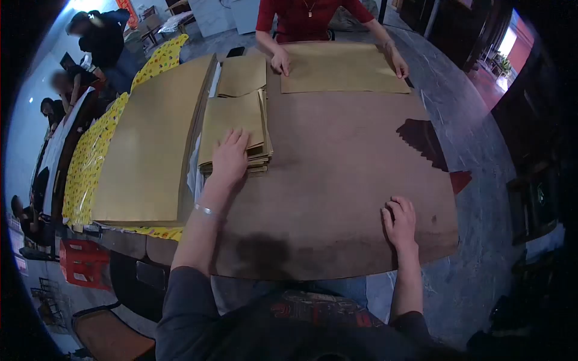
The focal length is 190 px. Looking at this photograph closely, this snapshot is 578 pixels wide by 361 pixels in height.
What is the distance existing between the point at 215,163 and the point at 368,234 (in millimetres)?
391

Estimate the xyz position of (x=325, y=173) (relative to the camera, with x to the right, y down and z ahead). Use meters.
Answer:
(0.094, -0.021, 0.460)

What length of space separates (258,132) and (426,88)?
172.3cm

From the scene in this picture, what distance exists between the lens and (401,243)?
0.354m

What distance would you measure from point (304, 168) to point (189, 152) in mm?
310

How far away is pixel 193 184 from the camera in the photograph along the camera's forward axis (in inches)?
16.98

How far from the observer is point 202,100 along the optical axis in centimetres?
53.0

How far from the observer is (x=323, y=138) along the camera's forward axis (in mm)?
495

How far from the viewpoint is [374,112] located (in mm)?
512

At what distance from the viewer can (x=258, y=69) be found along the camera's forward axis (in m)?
0.593

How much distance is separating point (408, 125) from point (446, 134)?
967 millimetres

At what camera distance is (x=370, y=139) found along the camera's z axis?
1.585 feet

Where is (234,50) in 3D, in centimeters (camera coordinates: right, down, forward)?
(-26.7, -64.7, 72.2)

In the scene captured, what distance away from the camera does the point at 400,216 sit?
0.375 meters

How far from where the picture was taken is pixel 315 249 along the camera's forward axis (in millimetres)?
403

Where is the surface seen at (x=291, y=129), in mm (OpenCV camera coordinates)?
(8, -150, 523)

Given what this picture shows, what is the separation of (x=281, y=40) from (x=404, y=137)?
2.689 ft
